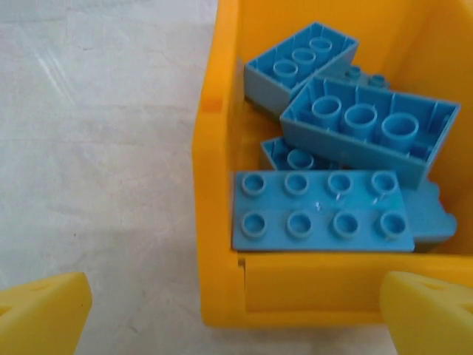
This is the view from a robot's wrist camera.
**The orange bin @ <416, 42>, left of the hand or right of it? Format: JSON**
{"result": "right"}

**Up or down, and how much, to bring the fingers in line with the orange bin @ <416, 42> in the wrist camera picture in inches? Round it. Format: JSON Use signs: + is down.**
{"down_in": -3}

